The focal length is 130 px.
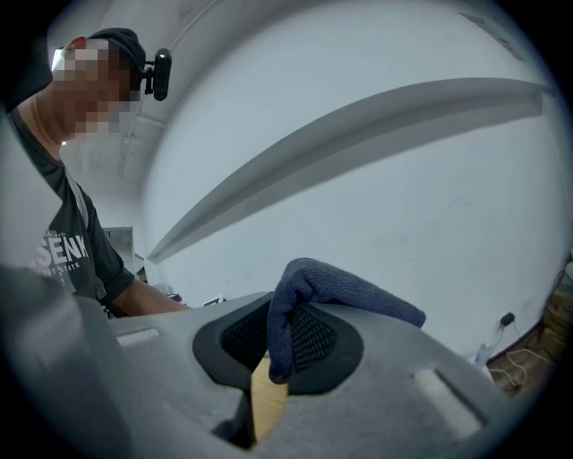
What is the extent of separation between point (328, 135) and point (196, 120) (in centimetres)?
95.1

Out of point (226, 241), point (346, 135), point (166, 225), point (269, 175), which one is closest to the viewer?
point (346, 135)

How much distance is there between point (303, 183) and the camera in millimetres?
556

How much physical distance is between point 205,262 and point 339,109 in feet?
3.924

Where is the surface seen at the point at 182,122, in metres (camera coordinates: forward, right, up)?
(0.865, -0.946, 0.959)

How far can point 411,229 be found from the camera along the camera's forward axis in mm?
376

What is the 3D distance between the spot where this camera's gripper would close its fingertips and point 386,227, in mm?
485

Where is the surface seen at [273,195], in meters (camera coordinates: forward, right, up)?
(0.628, -0.058, 0.149)

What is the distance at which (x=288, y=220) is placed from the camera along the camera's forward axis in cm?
59.8

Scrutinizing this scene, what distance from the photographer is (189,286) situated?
1.169 meters

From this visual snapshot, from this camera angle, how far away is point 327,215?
0.520 m

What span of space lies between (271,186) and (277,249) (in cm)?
30.5

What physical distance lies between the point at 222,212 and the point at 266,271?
46.2 centimetres

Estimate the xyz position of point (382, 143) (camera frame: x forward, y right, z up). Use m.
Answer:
(0.398, 0.365, 0.314)

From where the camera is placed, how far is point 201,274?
1003 mm

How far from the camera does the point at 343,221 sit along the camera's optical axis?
493mm

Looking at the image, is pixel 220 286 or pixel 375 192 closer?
pixel 375 192

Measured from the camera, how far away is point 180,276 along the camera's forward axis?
127.1 centimetres

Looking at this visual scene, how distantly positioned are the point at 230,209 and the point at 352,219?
25.80 inches

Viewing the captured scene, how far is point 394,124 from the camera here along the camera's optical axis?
36.2 centimetres

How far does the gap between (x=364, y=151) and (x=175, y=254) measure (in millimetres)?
1849

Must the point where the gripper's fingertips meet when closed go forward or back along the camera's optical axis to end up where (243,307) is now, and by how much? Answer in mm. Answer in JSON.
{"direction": "back", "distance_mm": 29}

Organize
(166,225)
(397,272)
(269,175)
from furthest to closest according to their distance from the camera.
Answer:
(166,225)
(269,175)
(397,272)

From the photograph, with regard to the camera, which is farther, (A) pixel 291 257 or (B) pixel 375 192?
(A) pixel 291 257

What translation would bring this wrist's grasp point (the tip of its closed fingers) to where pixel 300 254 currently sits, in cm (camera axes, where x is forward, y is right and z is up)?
(47.7, 7.1, -6.4)

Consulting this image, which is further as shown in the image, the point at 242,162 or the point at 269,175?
the point at 269,175

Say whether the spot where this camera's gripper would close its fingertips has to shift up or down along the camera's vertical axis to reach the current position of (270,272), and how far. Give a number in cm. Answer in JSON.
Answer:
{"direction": "down", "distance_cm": 17.4}
